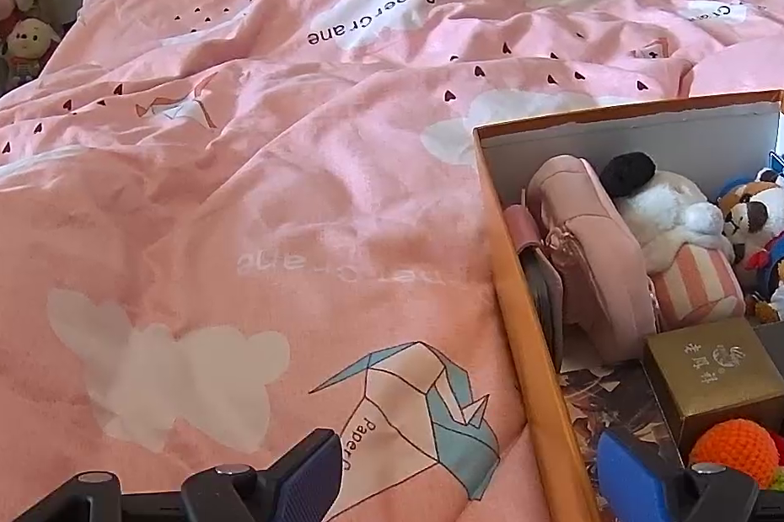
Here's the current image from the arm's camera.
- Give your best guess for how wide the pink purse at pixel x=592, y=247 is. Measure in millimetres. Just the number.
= 45
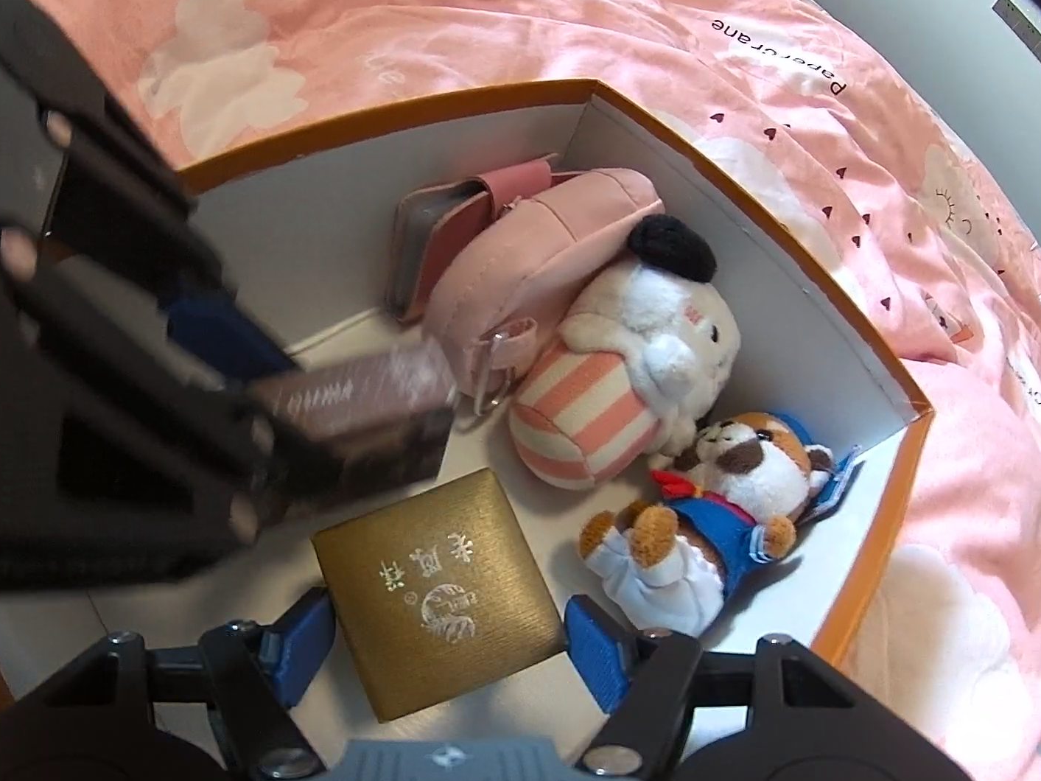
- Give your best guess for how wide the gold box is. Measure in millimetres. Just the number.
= 52
